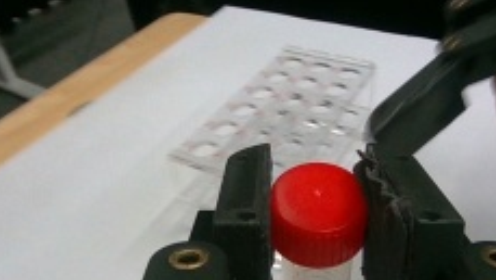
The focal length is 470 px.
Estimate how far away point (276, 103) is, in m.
0.330
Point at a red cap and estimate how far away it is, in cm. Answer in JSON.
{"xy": [319, 200], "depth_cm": 9.4}
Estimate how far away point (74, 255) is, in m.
0.330
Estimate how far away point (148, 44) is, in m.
0.613
